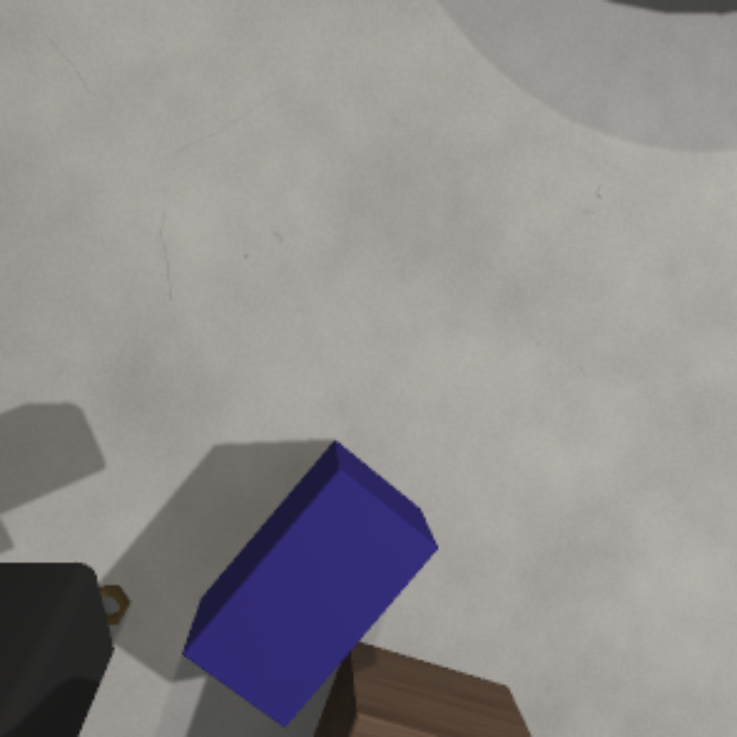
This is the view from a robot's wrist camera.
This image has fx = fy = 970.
Prompt: What's the depth to the block at 309,583, in inches?
Response: 9.0

Prompt: Estimate how far from the lens the surface at 1,195 is. I need it in inches.
Response: 10.1

Prompt: I'm checking: the nut at 120,598 further than 20 inches from the camera?
Response: No

Prompt: Estimate depth: the surface at 504,153. I need it in inches.
Response: 10.3

Prompt: is the surface at 257,255 closer than 7 inches to the camera
Response: No

Prompt: Estimate the distance from the camera to the surface at 641,327. I need it in inches.
Response: 10.6

Prompt: Could you estimate how far the surface at 31,185 is from the camera, in inches?
Response: 10.1

